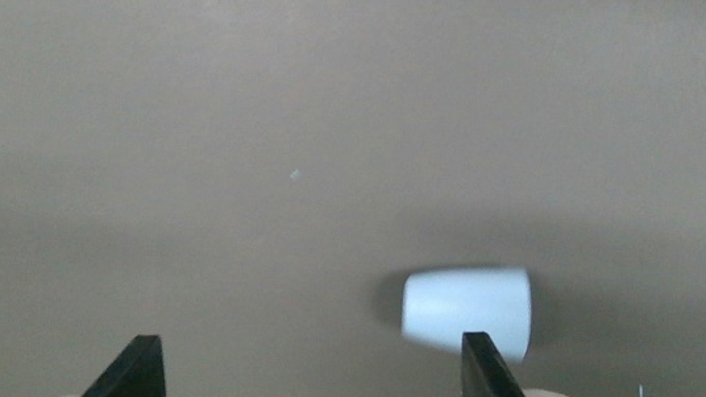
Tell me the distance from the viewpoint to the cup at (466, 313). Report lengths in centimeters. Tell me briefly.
The depth is 45.4 centimetres.
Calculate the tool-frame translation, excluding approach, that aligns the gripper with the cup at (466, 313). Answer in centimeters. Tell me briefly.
Go 11.7 centimetres right and 8.8 centimetres down.
